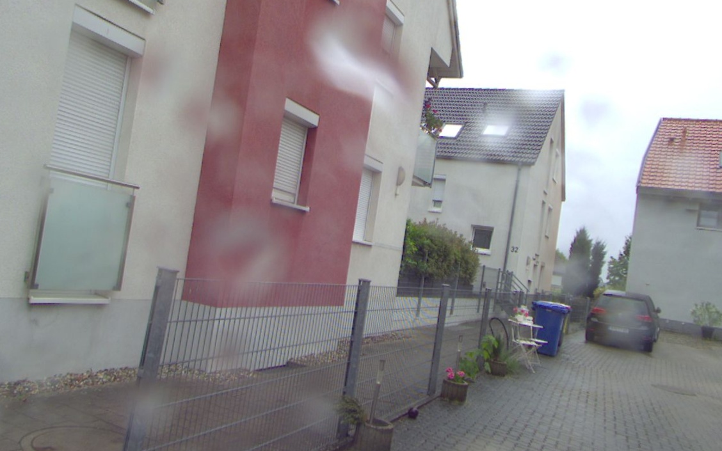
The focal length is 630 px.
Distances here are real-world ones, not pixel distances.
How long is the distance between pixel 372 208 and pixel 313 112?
12.9 feet

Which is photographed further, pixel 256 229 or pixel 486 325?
pixel 486 325

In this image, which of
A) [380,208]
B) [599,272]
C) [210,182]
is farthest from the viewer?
[599,272]

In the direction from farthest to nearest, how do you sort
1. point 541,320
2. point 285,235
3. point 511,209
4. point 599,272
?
point 599,272, point 511,209, point 541,320, point 285,235

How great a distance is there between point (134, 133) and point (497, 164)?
21.0 meters

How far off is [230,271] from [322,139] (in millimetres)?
2532

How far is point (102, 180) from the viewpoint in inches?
244

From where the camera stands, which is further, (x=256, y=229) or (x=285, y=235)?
(x=285, y=235)

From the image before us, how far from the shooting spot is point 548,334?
1340cm

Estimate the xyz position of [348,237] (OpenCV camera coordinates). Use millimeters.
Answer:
(-201, 176, 9896)

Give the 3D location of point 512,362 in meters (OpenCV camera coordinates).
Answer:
(2.36, 2.07, 9.99)

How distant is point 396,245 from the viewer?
13.2 metres

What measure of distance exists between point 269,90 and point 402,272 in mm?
7486

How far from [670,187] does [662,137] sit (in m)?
4.73

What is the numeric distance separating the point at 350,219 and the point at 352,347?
7.26 feet

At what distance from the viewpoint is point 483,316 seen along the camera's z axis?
9637 millimetres

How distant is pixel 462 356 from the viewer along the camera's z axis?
870 centimetres

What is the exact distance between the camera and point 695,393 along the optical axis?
12.3 m

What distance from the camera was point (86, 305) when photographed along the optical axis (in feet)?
19.4

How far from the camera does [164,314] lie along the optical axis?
7.01 m

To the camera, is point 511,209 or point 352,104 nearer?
point 352,104

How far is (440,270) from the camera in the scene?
1623 cm

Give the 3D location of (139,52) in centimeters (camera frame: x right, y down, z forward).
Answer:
(-223, -168, 627)
